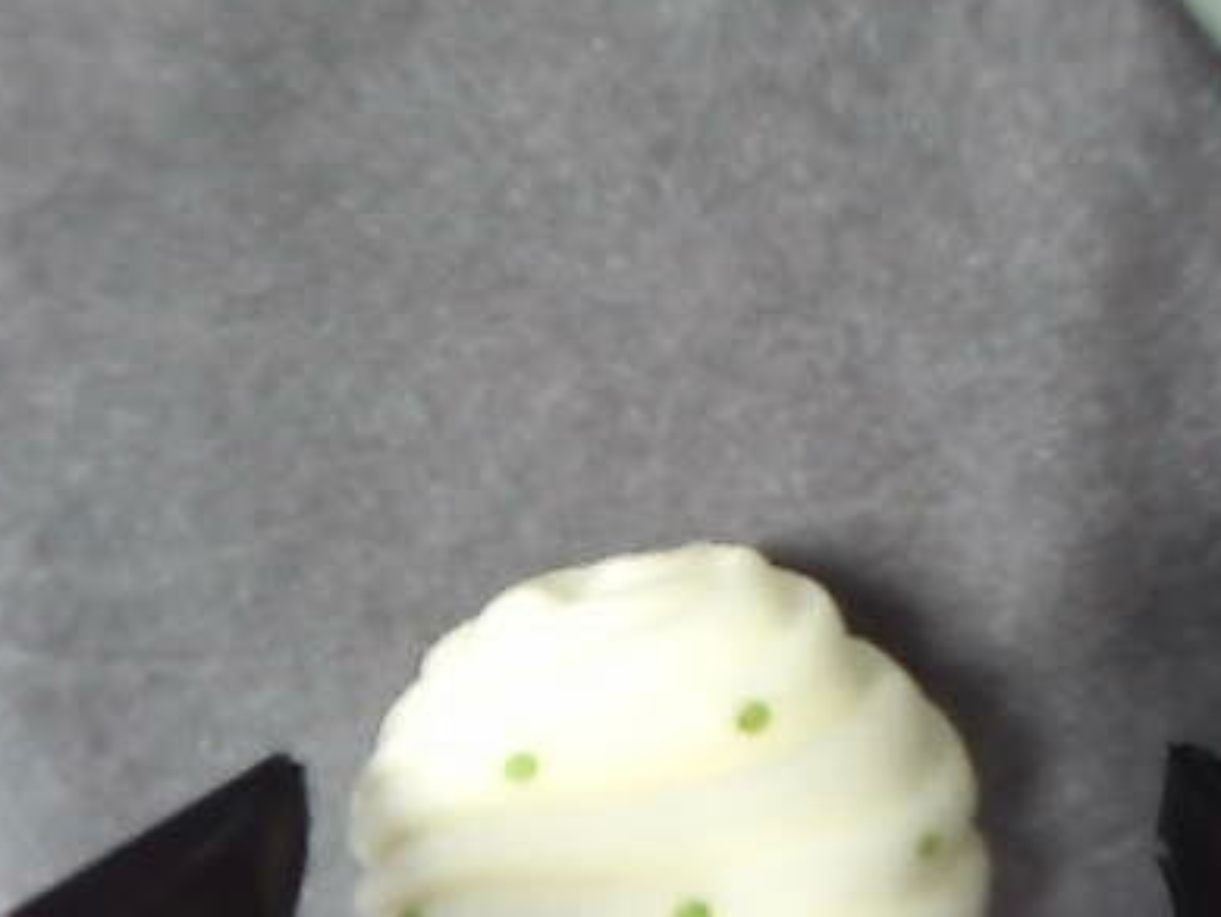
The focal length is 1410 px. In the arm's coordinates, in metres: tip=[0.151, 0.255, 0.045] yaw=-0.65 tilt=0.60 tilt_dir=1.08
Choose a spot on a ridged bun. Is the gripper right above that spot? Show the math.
Ridged bun: pixel (673, 890)
Spot straight below the gripper: (742, 800)
Offset right in the picture: about -0.005 m
Offset up in the picture: about -0.007 m
Picture right, in the arm's axes = (cos(yaw), sin(yaw)) = (cos(-0.65), sin(-0.65)) = (0.796, -0.605)
Picture up, in the arm's axes = (-sin(yaw), cos(yaw)) = (0.605, 0.796)
Move = offset right * picture right + offset up * picture up = -0.005 * (0.796, -0.605) + (-0.007) * (0.605, 0.796) = (-0.008, -0.003) m
Goal = tip + move = (0.151, 0.255) + (-0.008, -0.003) = (0.143, 0.252) m
Distance to move = sqrt((-0.008)^2 + (-0.003)^2) = 0.009 m
Lined up (within 0.02 m)? 0.009 < 0.02, so yes
